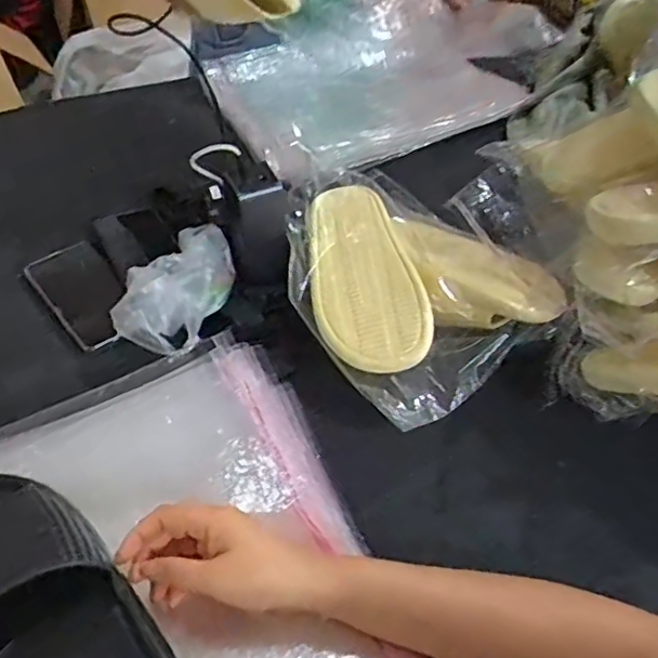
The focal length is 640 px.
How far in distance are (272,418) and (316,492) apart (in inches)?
2.70

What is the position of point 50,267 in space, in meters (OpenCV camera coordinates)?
(-0.299, -0.066, 0.689)

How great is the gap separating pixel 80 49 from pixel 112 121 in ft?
5.406

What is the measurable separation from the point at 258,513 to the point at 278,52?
2.388ft

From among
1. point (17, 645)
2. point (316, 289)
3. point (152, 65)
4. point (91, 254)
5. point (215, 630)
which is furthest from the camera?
point (152, 65)

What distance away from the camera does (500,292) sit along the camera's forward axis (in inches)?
23.04

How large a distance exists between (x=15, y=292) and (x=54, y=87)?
2.011m

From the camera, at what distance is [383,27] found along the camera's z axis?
0.982 meters

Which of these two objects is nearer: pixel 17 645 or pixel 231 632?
pixel 17 645

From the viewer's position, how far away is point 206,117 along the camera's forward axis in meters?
0.877

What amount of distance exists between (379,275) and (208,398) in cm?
20.5

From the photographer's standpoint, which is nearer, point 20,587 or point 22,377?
point 20,587

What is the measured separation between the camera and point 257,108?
1017 millimetres

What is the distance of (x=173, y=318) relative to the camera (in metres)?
0.617

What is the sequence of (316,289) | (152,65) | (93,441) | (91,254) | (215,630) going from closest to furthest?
(215,630), (93,441), (316,289), (91,254), (152,65)

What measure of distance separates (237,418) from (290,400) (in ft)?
0.204

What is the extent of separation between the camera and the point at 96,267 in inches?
27.44

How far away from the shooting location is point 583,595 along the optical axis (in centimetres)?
41.5

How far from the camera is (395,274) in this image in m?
0.614

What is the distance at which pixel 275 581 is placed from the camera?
419 mm

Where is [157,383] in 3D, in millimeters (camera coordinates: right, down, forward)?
(-140, 45, 526)

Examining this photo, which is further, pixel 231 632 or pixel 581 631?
pixel 231 632

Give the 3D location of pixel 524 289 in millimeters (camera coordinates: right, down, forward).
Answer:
(176, -36, 579)
